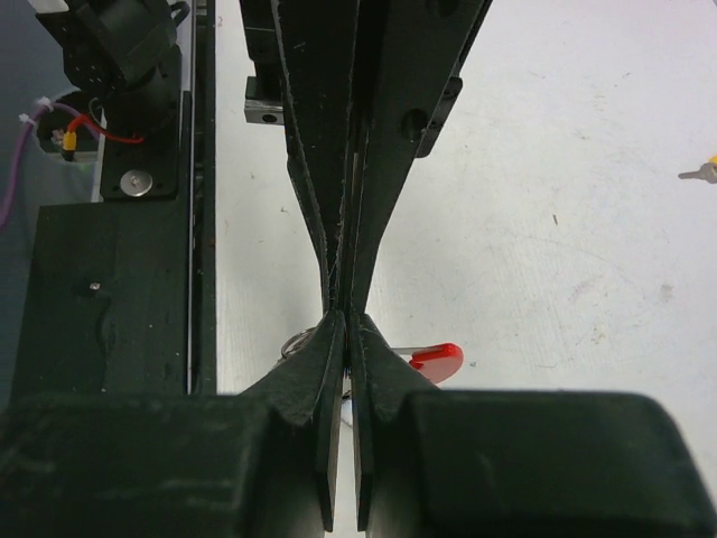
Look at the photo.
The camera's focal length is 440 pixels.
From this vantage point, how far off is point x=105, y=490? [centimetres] About 2.9 centimeters.
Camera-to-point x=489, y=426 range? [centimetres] About 3.2 centimeters.
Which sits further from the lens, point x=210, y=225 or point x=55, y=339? Point x=210, y=225.
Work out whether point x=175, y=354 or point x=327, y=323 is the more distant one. Point x=175, y=354.
